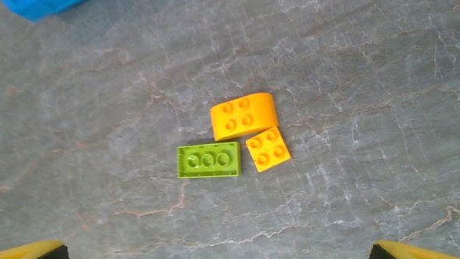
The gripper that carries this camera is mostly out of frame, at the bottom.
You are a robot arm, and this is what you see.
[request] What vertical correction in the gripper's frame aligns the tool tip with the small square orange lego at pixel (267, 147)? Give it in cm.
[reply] down: 5.1 cm
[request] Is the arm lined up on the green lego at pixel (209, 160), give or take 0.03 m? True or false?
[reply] false
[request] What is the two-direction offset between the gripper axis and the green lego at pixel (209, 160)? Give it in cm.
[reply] left: 0.8 cm, then down: 7.4 cm
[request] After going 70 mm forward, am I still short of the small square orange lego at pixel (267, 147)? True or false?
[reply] true
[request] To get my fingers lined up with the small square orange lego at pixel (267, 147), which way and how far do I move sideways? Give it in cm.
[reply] right: 4.5 cm
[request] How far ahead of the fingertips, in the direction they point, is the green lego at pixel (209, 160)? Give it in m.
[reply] 0.189 m
